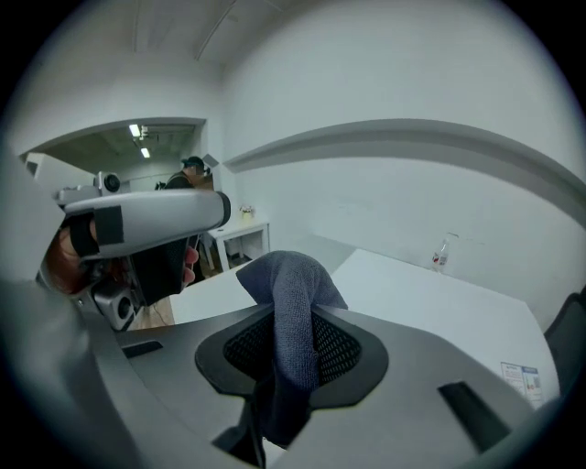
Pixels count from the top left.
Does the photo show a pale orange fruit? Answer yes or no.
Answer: no
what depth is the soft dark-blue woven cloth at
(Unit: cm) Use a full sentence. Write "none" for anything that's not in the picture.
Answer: The estimated depth of the soft dark-blue woven cloth from the camera is 7 centimetres.
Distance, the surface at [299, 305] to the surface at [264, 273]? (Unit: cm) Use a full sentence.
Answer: The surface at [299, 305] and the surface at [264, 273] sit about 4 centimetres from each other.
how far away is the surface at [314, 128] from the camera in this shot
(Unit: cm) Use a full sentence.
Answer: The surface at [314, 128] is at a depth of 70 centimetres.
